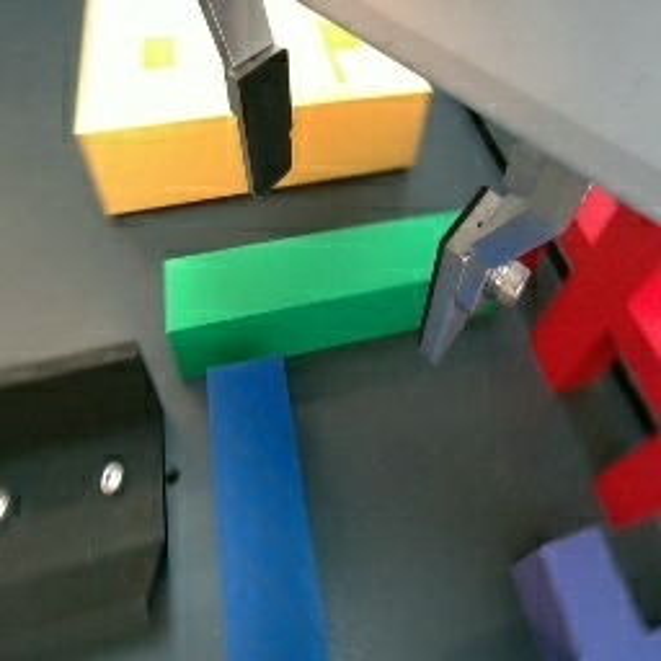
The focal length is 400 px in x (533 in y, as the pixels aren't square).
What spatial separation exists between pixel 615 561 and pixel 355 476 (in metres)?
0.136

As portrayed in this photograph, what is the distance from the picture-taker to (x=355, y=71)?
0.930ft

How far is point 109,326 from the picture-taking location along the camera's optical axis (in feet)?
0.792

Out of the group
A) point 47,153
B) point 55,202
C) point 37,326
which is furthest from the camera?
point 47,153

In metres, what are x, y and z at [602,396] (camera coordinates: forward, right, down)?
(0.246, 0.172, 0.031)

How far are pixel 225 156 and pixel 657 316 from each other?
252 millimetres

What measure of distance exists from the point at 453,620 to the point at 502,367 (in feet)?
0.383

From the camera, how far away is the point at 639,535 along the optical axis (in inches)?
8.29

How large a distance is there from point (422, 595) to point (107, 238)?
0.827 ft

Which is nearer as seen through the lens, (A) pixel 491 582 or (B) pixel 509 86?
(B) pixel 509 86

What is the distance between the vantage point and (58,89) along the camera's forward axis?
0.339 m

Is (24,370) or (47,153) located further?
(47,153)

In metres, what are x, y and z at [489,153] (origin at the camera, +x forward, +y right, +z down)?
(0.343, 0.142, -0.113)

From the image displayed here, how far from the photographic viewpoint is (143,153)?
25.5 centimetres

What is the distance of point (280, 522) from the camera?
0.538ft

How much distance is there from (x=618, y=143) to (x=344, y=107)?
232 mm

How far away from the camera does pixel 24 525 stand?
185 millimetres

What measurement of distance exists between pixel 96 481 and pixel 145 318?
3.08 inches

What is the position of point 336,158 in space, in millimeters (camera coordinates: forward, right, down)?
(296, 10, -95)

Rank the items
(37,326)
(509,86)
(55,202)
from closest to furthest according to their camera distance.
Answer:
(509,86) < (37,326) < (55,202)

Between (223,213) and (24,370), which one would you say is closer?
(24,370)

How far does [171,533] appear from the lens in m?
0.194

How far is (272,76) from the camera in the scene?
130 millimetres
